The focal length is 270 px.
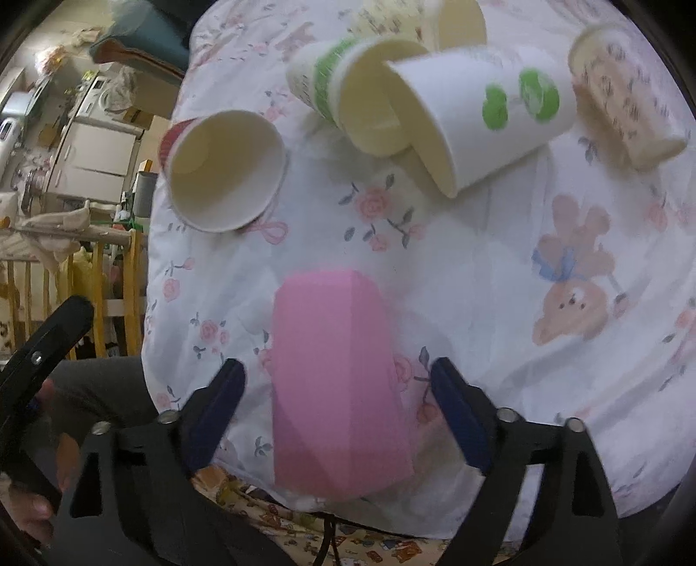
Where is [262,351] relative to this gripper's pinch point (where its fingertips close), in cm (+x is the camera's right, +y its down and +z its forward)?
(-5.3, 0.6, 4.7)

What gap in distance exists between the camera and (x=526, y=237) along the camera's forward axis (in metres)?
0.11

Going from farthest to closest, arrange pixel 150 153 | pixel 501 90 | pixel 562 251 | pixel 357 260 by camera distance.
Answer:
pixel 150 153 → pixel 357 260 → pixel 562 251 → pixel 501 90

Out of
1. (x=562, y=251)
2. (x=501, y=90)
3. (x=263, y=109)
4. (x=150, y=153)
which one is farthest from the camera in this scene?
(x=150, y=153)

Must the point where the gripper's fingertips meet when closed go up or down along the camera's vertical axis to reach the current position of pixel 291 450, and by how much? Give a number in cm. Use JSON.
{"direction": "down", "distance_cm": 3.3}

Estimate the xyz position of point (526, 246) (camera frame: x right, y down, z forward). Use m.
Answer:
(0.094, -0.022, 0.109)

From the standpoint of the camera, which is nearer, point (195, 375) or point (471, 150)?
point (471, 150)

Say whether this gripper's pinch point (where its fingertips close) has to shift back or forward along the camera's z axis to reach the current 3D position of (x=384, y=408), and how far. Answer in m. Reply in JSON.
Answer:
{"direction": "back", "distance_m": 0.020}

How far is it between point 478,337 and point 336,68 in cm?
14.6

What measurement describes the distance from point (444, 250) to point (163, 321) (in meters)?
0.24

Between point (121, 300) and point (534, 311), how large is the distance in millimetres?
1707

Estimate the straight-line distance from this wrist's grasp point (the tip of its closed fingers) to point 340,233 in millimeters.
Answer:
77

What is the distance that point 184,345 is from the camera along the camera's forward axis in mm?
211

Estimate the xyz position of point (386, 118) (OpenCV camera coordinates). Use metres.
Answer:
(0.025, -0.087, 0.114)

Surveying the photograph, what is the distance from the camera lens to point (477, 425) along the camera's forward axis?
68 mm

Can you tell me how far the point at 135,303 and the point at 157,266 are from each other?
1.26 m

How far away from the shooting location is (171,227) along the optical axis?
23.3 cm

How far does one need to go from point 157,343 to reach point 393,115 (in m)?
0.27

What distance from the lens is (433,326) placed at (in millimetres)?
131

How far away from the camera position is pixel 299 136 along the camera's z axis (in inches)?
6.90

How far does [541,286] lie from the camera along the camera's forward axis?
0.10 m

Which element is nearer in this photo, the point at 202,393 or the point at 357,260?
the point at 202,393

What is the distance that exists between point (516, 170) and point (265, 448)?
0.781ft

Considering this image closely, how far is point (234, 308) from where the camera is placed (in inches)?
7.55

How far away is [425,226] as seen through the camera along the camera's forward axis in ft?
0.45

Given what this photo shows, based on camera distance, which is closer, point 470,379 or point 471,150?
point 471,150

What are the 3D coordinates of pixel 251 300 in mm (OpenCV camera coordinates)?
(-62, 8, 186)
